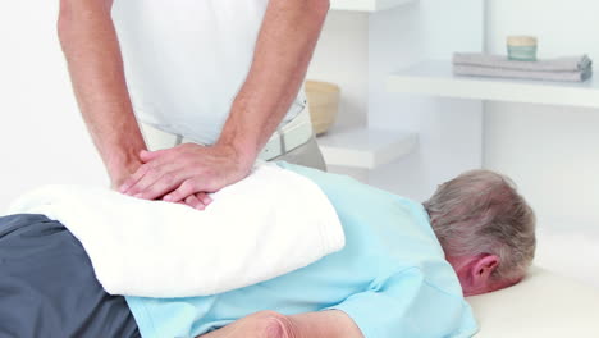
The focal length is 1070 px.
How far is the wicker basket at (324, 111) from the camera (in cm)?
352.3
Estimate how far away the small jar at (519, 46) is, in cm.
317.4
